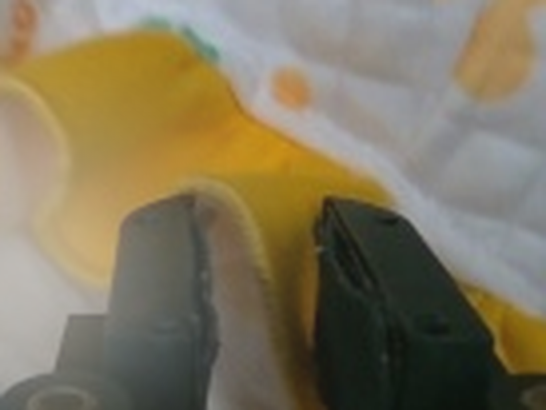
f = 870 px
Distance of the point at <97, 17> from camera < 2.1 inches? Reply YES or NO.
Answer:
NO.
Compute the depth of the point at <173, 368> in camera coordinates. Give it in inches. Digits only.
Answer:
2.9
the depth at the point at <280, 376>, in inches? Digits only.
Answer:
3.9
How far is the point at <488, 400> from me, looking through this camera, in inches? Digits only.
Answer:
2.8
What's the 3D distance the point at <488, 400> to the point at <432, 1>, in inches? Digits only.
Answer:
2.9
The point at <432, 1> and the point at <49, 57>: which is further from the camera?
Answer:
point at <432, 1>
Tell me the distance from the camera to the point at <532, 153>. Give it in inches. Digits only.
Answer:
4.3
